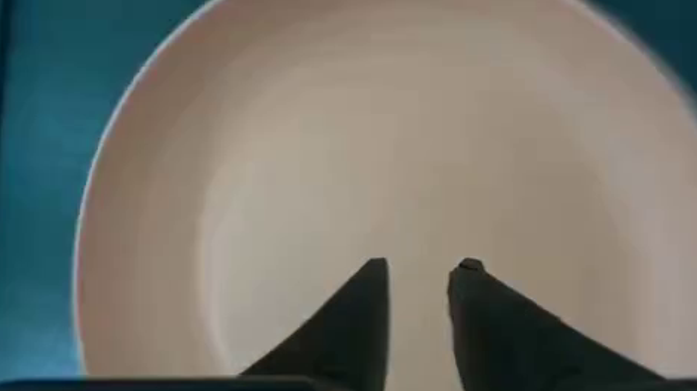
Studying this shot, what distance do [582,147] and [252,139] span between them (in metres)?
0.112

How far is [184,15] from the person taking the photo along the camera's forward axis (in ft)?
0.642

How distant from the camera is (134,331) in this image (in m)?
0.188

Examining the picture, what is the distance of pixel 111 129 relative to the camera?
173 millimetres

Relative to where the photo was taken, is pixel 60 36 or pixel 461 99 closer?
pixel 461 99

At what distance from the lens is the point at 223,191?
0.611 feet

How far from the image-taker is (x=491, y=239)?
146 mm

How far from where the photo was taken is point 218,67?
17.4 centimetres

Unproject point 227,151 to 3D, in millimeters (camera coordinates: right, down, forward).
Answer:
(-45, -16, 183)

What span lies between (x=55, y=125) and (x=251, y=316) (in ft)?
0.435

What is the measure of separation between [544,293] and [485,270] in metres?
0.019

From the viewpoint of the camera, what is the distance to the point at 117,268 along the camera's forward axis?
18.7cm

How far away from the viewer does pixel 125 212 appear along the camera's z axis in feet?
0.604

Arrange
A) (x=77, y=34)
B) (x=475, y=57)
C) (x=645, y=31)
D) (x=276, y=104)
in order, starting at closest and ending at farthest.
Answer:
(x=645, y=31)
(x=475, y=57)
(x=276, y=104)
(x=77, y=34)

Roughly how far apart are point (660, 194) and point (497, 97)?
0.173ft

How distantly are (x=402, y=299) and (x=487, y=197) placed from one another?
44 millimetres

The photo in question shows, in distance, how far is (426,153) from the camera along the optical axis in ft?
0.506

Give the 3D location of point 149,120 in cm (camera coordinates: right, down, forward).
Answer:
(-7.2, -2.7, 17.7)

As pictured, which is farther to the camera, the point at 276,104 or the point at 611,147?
the point at 276,104

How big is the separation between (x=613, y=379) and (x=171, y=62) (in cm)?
16.3

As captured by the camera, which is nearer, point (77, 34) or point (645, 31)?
point (645, 31)

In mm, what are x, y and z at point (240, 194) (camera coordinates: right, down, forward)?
(-40, 0, 184)

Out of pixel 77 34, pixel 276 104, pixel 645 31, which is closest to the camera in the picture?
pixel 645 31
